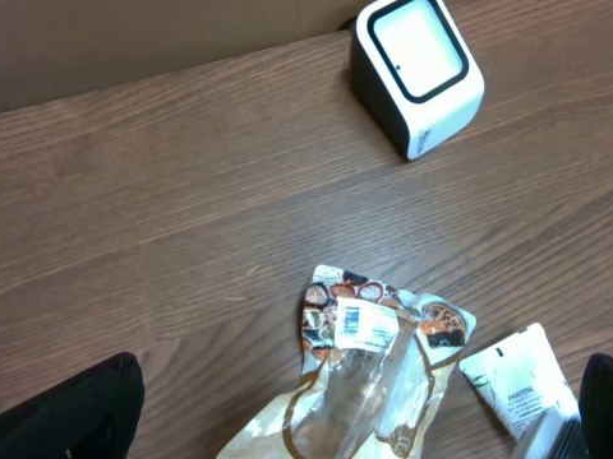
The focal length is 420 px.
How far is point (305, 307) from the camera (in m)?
0.35
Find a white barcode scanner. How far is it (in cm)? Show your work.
Position in the image: (418, 80)
Opposite edges: (360, 99), (462, 41)
Size in the image = sqrt((462 - 360)**2 + (99 - 41)**2) = 117 px
True size ~ 10.5 cm
Depth = focal length * true size / size in the image = 420 * 10.5 / 117 = 37.7 cm
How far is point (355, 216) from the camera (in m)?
0.39
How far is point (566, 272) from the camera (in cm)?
39.1
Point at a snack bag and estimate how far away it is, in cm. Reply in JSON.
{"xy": [386, 335], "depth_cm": 31.5}
